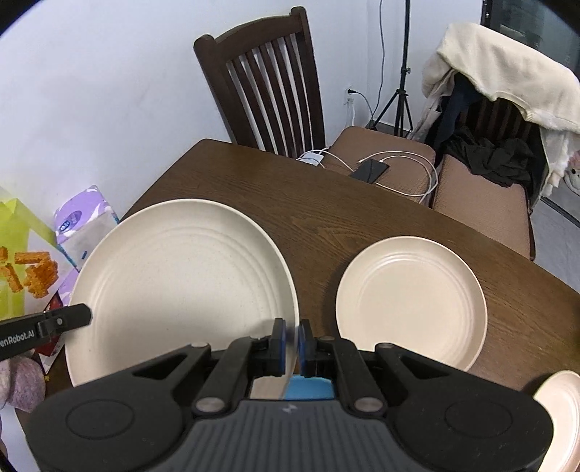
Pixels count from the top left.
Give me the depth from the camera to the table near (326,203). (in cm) 41.5 cm
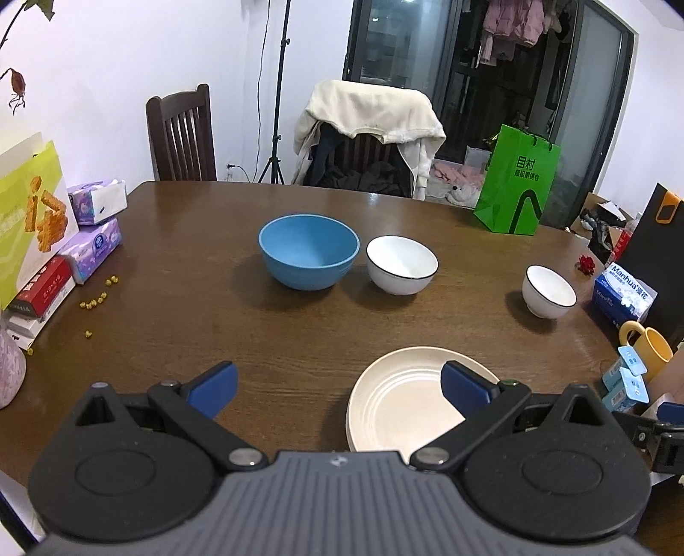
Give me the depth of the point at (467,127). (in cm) 340.6 cm
